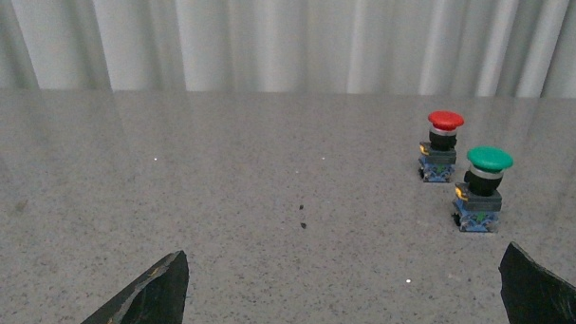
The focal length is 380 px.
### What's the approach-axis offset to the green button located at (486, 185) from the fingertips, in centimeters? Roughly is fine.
The green button located at (486, 185) is 21 cm ahead.

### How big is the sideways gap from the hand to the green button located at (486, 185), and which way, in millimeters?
Probably 152 mm right.

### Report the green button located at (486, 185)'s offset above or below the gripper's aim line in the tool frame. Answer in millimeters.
In gripper coordinates, the vertical correction needed to align with the green button located at (486, 185) is 100 mm down.

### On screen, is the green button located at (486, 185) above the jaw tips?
Yes.

